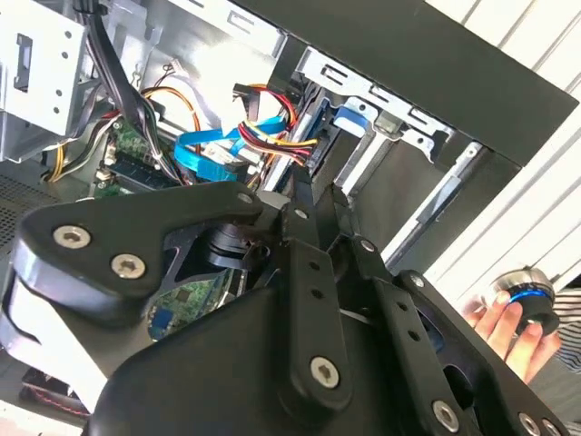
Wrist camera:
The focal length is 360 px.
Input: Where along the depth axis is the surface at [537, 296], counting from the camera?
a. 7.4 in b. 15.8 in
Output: b
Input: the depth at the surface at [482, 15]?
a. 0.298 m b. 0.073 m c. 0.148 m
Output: a
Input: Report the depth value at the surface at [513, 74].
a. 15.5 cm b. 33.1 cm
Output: a
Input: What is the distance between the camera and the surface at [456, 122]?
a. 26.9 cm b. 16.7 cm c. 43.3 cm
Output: b
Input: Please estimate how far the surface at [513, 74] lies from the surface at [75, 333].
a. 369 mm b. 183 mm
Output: b
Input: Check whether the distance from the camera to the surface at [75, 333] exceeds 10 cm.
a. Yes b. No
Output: b
